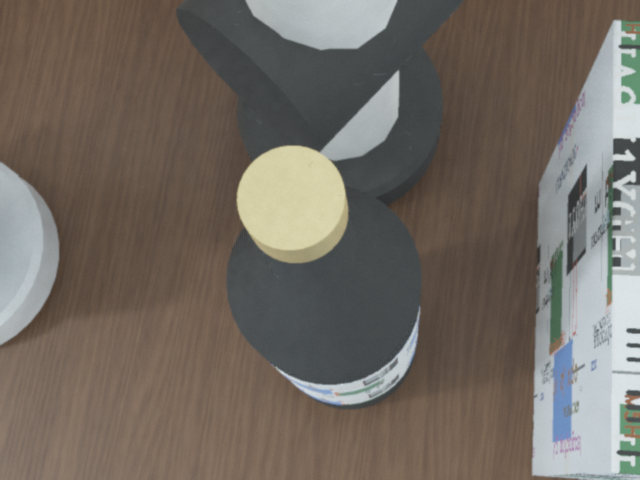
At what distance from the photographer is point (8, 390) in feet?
1.90

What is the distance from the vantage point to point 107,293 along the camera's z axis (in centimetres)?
58.8

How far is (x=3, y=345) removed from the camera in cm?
58.6

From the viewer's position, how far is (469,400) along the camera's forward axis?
557 mm

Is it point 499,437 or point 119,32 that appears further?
point 119,32

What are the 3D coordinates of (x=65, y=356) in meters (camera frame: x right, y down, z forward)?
(-0.147, 0.067, 0.582)

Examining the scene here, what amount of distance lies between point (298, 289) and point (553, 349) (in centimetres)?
20.2

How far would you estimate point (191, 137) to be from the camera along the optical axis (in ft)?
1.99

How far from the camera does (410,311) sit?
380 millimetres

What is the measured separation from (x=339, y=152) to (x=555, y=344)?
0.15 m

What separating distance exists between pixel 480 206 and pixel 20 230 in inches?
10.31

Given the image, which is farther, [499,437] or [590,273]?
[499,437]

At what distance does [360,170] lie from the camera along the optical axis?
557mm

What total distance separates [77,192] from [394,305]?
29.7cm

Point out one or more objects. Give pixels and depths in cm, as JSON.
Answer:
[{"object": "bottle", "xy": [324, 280], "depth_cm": 32.1}]

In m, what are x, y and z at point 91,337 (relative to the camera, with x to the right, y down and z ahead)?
(-0.132, 0.056, 0.583)

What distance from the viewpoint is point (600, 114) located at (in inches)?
15.43

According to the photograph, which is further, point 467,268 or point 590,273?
point 467,268
